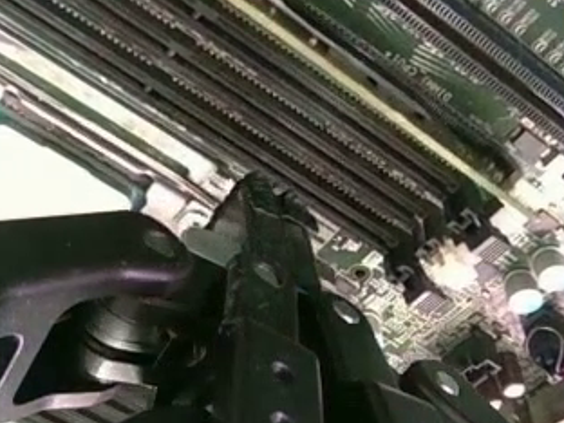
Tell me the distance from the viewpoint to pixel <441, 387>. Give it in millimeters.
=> 115 mm.
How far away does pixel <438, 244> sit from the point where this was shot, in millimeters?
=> 166 mm.
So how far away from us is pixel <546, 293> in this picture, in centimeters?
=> 19.1 cm.
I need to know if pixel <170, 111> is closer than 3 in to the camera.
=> No.
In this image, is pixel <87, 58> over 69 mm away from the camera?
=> Yes.
